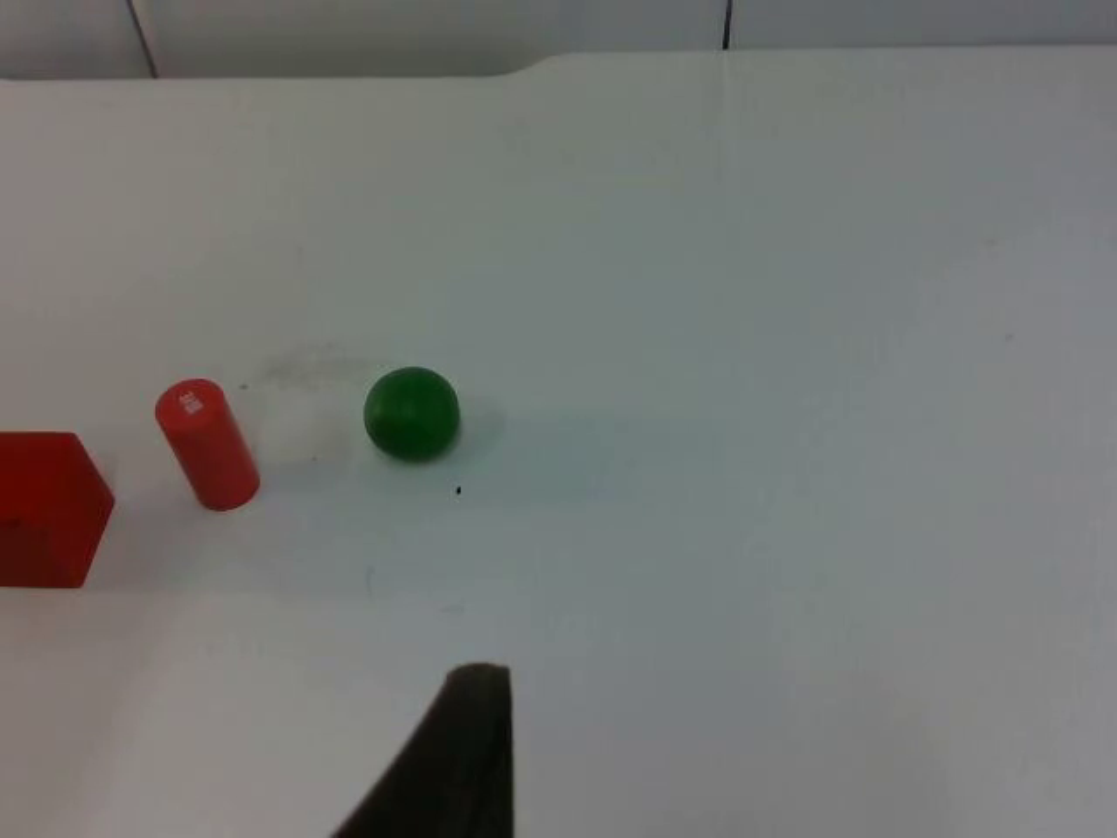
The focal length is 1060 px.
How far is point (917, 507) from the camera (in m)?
0.470
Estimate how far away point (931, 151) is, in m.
0.642
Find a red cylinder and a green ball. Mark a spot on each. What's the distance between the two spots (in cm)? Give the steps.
Red cylinder: at (206, 446), depth ~ 44.9 cm
Green ball: at (414, 414), depth ~ 47.5 cm
Difference in the image plane ~ 8.5 cm
Depth difference = 47.5 - 44.9 = 2.6 cm
Total distance = sqrt(difference in the image plane**2 + depth difference**2) = sqrt(8.5**2 + 2.6**2) = 8.9 cm
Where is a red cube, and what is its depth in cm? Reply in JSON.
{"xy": [44, 507], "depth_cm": 42.8}
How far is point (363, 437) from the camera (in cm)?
50.8
